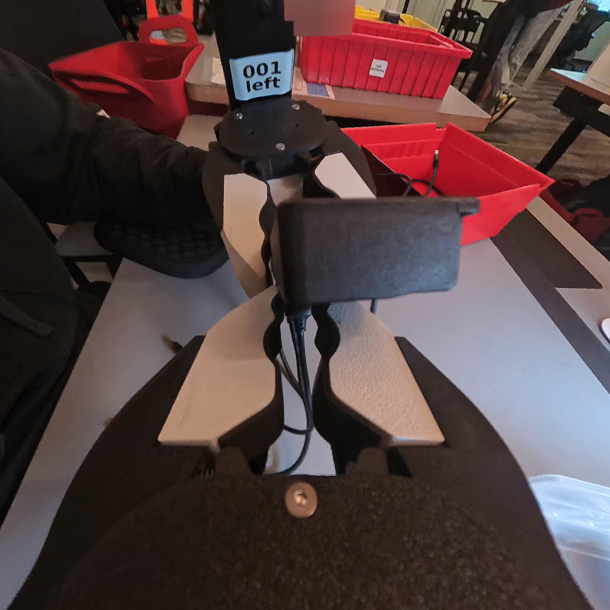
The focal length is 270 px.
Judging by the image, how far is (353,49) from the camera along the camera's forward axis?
0.66 metres

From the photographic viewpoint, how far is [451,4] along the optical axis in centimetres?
406.1

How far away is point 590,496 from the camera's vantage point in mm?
151

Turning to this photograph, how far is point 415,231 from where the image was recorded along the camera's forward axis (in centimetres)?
6.6

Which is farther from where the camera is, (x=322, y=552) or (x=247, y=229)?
(x=247, y=229)

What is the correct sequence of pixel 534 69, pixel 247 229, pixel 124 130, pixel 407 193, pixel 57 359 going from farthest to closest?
pixel 534 69
pixel 407 193
pixel 124 130
pixel 57 359
pixel 247 229

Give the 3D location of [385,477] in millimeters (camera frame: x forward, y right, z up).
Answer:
(52, 15, -33)

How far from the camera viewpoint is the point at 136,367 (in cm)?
26.0

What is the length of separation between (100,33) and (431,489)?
1.30m

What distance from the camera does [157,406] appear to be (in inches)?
2.75

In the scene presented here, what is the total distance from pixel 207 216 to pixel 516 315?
1.359ft

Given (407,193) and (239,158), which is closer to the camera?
(239,158)

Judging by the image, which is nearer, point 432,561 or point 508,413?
point 432,561

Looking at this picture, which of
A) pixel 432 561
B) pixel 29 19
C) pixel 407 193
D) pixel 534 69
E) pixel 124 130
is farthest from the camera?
pixel 534 69

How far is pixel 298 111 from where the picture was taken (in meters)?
0.19

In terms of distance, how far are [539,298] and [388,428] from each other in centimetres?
45.2

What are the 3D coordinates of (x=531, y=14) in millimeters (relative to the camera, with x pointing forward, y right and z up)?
(2402, 1945, 2515)

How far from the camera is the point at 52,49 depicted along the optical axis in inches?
26.93

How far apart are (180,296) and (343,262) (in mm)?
293

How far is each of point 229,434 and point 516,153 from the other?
3762mm

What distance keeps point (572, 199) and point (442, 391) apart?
229.8cm

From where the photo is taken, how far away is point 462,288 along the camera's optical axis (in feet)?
1.27

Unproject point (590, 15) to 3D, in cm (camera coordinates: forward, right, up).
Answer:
(377.0, 384.4, 391.3)
